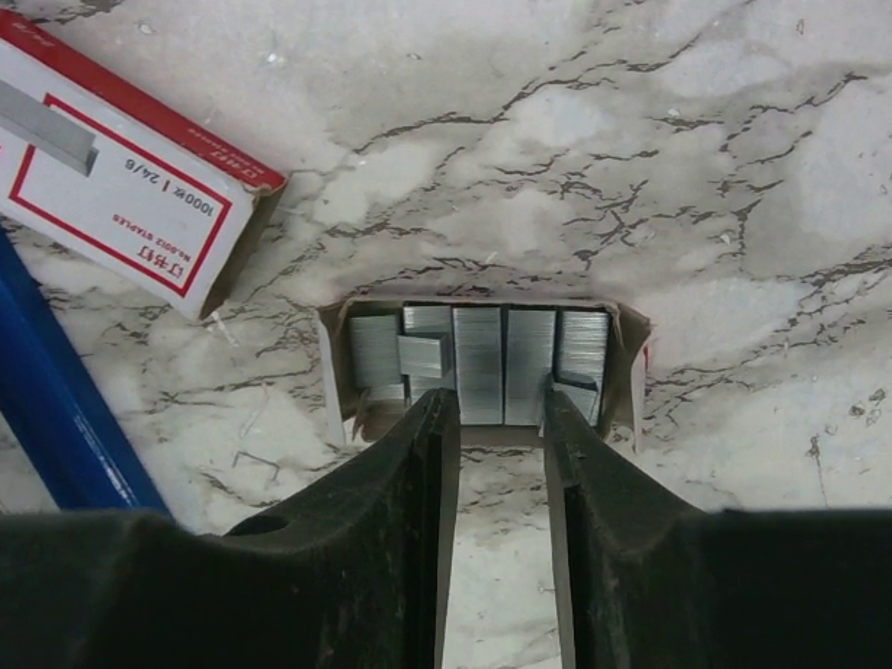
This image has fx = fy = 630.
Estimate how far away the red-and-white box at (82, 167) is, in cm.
14.5
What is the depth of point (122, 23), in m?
0.14
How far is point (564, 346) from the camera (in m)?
0.17
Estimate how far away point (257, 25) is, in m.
0.14
